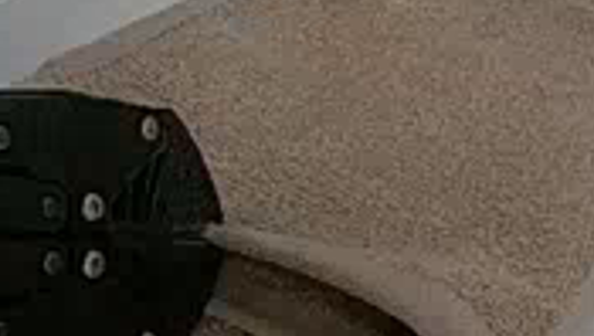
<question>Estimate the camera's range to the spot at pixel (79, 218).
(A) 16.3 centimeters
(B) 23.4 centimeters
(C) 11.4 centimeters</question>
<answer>A</answer>
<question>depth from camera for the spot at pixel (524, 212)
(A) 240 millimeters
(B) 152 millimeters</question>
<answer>A</answer>
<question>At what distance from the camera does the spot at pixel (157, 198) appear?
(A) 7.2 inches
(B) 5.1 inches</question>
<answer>A</answer>
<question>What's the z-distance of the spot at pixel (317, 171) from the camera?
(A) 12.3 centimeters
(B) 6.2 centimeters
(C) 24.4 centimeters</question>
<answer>C</answer>
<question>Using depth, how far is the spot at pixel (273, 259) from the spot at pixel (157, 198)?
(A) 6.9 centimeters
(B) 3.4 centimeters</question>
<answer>B</answer>
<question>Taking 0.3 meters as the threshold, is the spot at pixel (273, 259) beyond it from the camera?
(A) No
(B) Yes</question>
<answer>A</answer>
